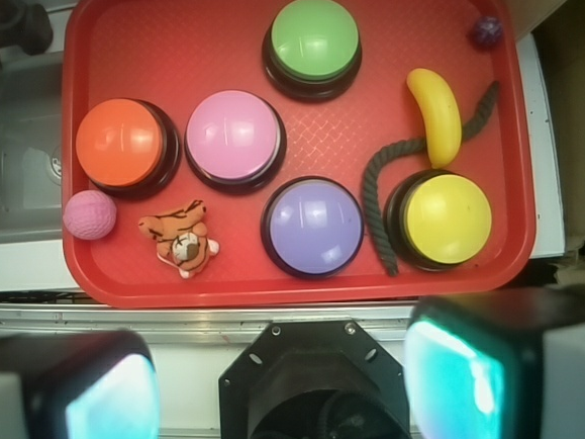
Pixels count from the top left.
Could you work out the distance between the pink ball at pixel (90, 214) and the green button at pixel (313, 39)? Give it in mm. 228
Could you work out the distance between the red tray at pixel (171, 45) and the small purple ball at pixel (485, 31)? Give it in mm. 279
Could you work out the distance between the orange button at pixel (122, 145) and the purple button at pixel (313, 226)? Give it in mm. 163
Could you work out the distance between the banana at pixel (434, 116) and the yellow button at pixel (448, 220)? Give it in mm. 82
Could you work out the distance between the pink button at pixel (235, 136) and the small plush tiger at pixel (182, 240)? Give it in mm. 92
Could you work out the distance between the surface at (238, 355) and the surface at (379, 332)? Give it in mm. 120
